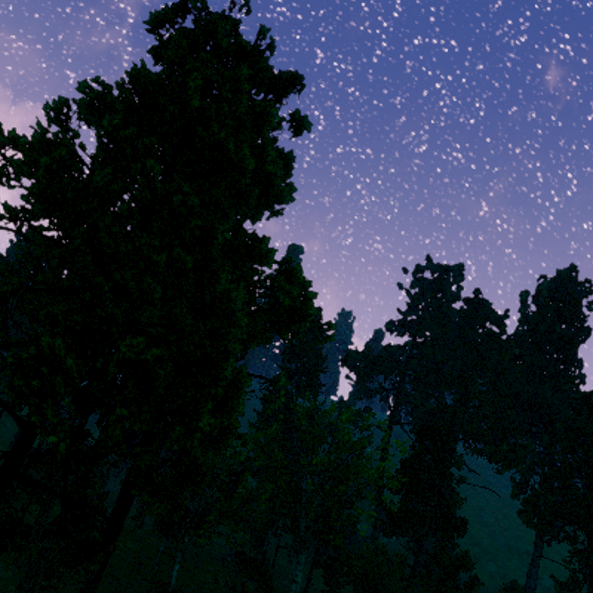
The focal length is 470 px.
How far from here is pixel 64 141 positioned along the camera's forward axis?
1212cm

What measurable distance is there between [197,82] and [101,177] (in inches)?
161

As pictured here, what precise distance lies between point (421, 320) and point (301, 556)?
143 feet

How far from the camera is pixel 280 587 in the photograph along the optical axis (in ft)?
205

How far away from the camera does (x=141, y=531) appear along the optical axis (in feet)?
210

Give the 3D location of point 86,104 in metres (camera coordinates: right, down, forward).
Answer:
(-6.36, -5.85, 13.30)

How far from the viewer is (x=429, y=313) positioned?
81.4m

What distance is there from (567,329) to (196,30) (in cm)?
8629

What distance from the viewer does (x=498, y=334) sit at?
7771cm

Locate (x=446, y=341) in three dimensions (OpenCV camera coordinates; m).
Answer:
(24.06, 7.00, 83.56)

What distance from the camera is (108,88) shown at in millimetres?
13751

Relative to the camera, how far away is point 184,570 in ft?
178

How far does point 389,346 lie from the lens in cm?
8199

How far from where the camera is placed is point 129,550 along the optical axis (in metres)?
54.7

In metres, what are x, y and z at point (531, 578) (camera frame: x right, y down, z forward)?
(32.17, 39.39, 74.27)
